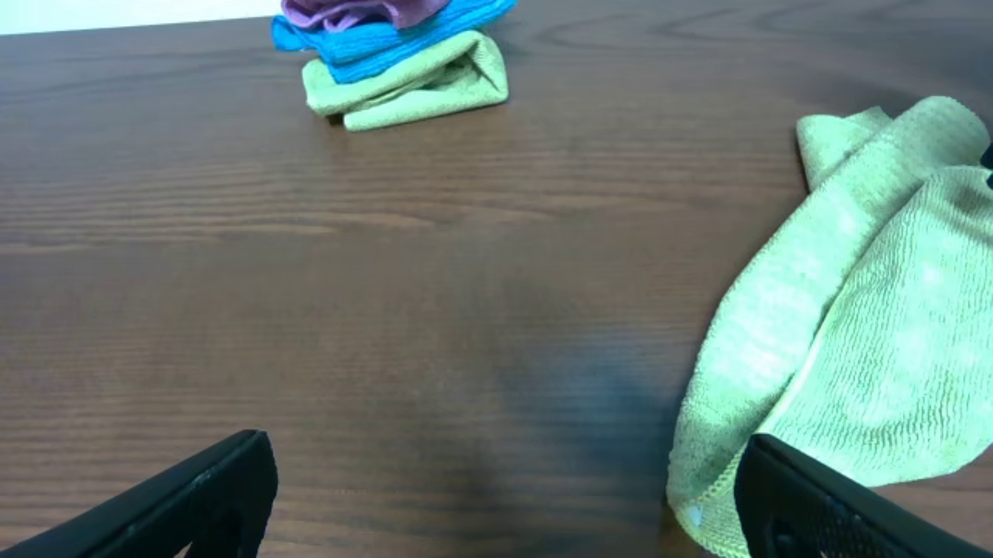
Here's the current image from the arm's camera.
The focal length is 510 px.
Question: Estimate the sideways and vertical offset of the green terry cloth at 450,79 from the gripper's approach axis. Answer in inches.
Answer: Left by 1.5 in / up by 1.6 in.

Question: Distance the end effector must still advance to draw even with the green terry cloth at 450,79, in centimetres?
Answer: 34.9 cm.

